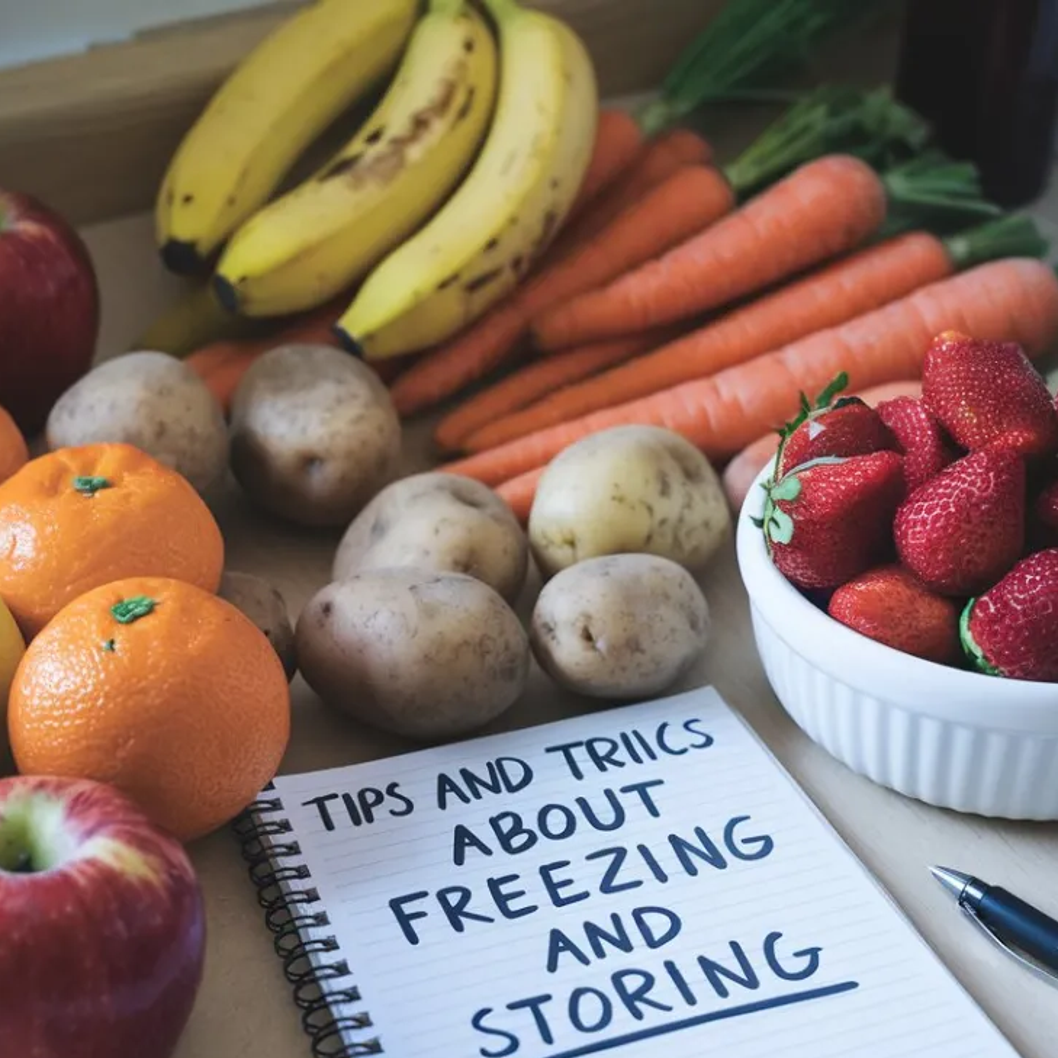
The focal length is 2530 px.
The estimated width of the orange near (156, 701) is 7 cm.
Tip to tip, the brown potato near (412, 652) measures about 6 cm.
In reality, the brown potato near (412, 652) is 4 cm wide.
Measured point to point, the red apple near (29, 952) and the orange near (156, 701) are 9 cm apart.
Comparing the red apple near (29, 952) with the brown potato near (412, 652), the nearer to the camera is the red apple.
